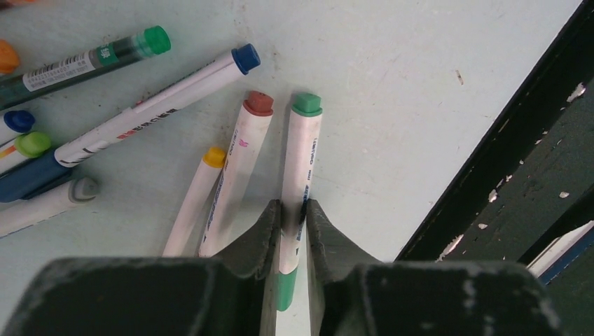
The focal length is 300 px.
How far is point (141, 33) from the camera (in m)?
0.111
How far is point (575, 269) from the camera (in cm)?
16.2
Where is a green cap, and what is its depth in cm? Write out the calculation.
Position in the image: (31, 143)
Endpoints: (29, 133), (36, 157)
Apparent size = sqrt((36 - 29)^2 + (157 - 133)^2) = 25 px
Real size ≈ 1.1 cm
Depth = focal length * real size / apparent size = 300 * 1.1 / 25 = 13.2 cm
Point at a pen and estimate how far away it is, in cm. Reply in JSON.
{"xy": [223, 70], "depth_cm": 11.3}
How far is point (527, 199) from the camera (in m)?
0.146
